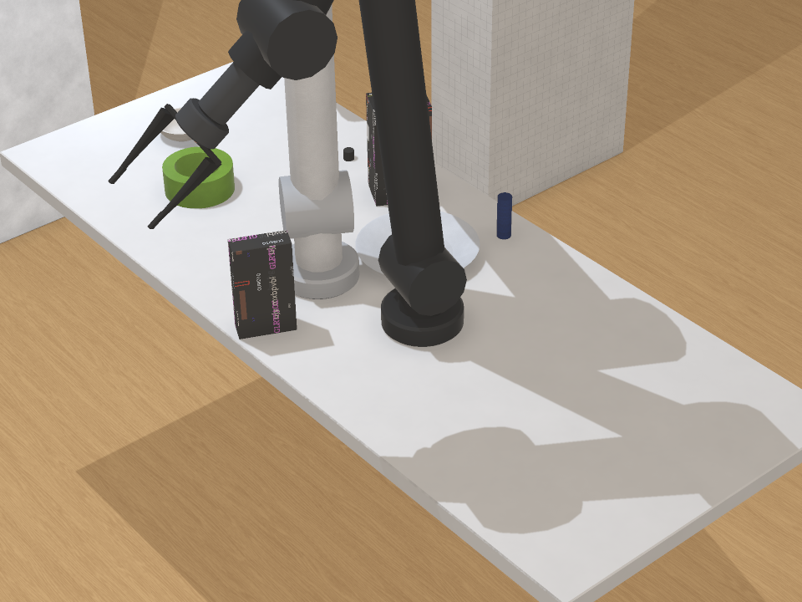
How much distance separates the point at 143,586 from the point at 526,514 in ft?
3.926

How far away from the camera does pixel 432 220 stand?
2.421 meters

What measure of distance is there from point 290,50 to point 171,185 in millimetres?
757

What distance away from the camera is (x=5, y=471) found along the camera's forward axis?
347.3 centimetres

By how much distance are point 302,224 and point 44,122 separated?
1.676 m

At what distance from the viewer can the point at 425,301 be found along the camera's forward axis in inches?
97.49

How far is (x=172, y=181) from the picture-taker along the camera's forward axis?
9.213 ft

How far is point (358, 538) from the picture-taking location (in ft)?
10.851

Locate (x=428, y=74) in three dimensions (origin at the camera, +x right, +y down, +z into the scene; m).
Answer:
(0.077, -0.623, 4.764)

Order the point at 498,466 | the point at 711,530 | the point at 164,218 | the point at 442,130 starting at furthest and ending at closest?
the point at 442,130 → the point at 711,530 → the point at 164,218 → the point at 498,466

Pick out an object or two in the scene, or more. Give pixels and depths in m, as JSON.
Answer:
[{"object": "box", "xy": [262, 284], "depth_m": 2.493}, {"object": "cylinder", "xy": [504, 216], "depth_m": 2.715}]

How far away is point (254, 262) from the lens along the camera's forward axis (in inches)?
97.11

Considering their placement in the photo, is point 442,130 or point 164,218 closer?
point 164,218

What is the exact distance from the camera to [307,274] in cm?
261.0

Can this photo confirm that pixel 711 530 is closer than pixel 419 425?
No

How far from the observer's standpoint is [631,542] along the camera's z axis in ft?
7.194

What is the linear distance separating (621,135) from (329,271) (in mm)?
1927

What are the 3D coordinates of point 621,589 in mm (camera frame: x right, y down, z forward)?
(408, 533, 3192)
